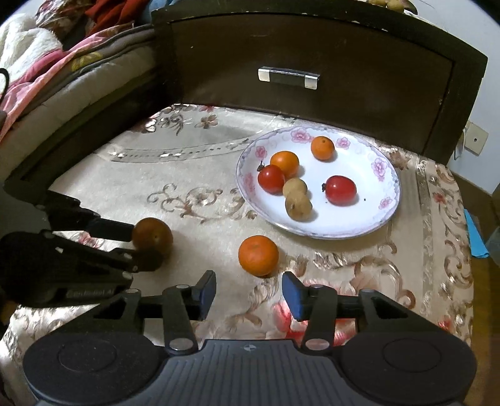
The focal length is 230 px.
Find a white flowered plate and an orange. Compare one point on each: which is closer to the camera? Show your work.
White flowered plate: at (356, 160), depth ~ 26.8 cm
Orange: at (257, 253), depth ~ 18.5 cm
Depths: 18.5 < 26.8
Closer: orange
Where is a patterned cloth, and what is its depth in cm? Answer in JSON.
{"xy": [169, 168], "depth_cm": 30.1}
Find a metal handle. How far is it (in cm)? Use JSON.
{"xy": [277, 75], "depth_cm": 28.5}
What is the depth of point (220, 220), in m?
0.244
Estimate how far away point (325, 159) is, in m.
0.276
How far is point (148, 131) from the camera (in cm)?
36.7
